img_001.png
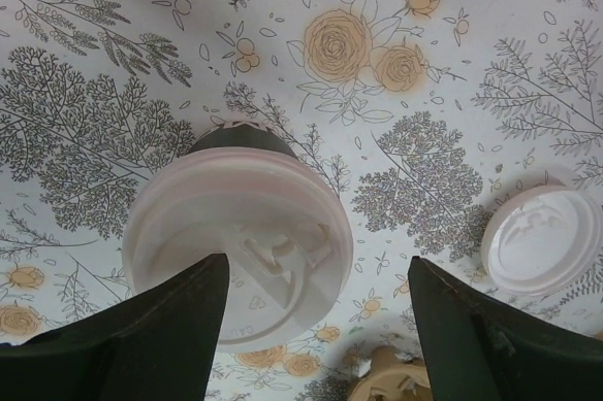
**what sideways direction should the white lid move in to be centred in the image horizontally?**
left

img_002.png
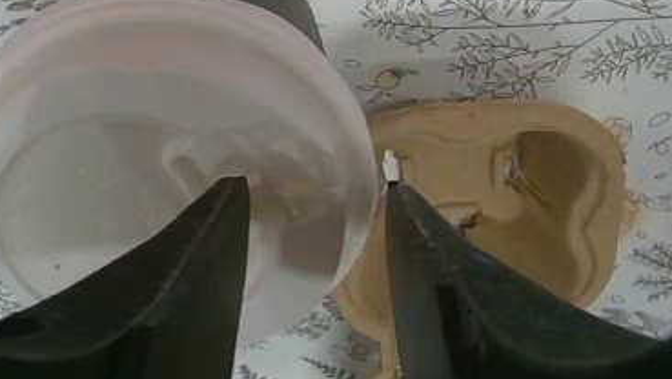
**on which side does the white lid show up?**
left

